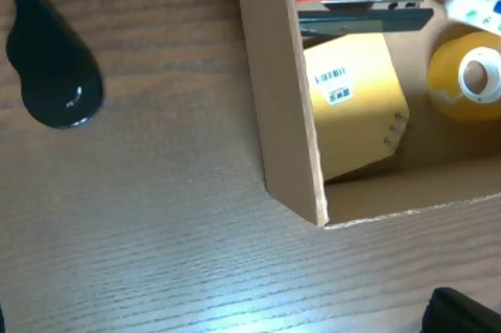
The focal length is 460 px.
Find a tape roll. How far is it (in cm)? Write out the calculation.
Position in the image: (481, 52)
Edges: (475, 33), (475, 119)
Apparent span = 119 - 33 = 86 px
Actual span ~ 5.4 cm
Depth = focal length * actual span / apparent span = 460 * 5.4 / 86 = 28.9 cm
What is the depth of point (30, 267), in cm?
28.1
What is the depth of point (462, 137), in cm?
30.5
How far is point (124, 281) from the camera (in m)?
0.29
